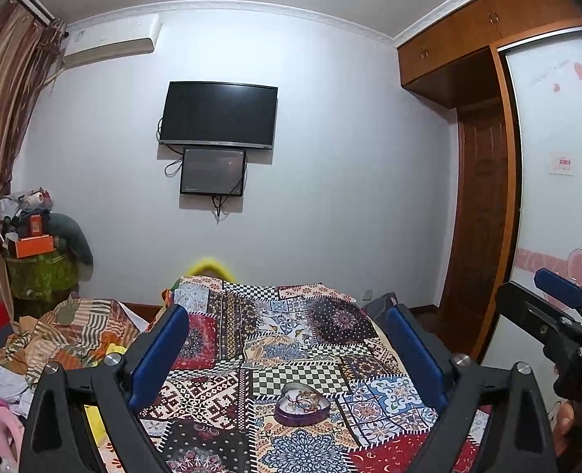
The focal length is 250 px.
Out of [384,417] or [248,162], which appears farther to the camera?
[248,162]

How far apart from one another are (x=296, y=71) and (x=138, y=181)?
1323 millimetres

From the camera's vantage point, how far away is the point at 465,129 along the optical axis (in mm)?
1746

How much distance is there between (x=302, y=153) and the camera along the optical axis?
1617mm

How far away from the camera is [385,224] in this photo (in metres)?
1.86

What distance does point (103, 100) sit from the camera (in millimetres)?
1201

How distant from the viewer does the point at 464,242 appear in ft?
5.98

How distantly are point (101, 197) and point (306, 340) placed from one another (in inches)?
61.26

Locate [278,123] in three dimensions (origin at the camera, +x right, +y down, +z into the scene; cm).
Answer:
(-8.0, -75.2, 154.8)

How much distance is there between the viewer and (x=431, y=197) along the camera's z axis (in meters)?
1.94

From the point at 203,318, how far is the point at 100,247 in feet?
3.98

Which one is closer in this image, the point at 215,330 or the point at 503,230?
the point at 215,330

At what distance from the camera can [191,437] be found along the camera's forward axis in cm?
27.5

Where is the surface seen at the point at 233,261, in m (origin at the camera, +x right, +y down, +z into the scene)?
(-0.383, 0.166, 1.624)

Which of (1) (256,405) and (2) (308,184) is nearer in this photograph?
(1) (256,405)

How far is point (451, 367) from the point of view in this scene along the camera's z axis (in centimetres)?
6.6

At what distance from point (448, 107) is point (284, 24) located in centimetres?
167.7

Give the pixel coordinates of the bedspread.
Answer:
(312, 456)
